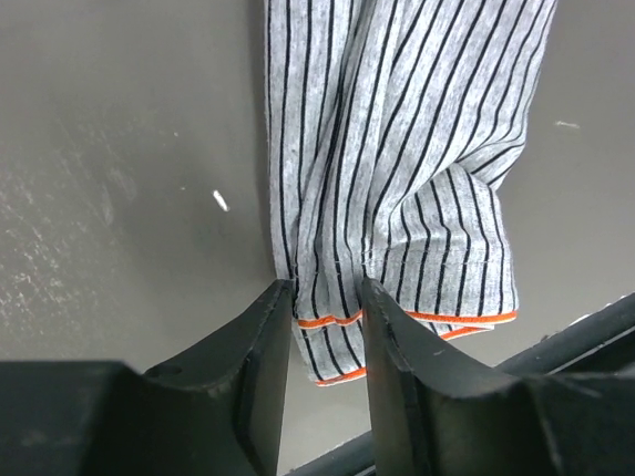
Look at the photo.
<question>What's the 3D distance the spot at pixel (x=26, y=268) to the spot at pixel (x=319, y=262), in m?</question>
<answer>approx. 0.093 m</answer>
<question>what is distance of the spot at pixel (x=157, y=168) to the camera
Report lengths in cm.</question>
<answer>approx. 13.7 cm</answer>
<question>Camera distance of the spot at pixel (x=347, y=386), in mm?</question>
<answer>approx. 178 mm</answer>
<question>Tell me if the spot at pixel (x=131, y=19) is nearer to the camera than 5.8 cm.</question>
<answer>no</answer>
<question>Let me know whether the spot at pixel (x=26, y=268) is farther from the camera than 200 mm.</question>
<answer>no</answer>
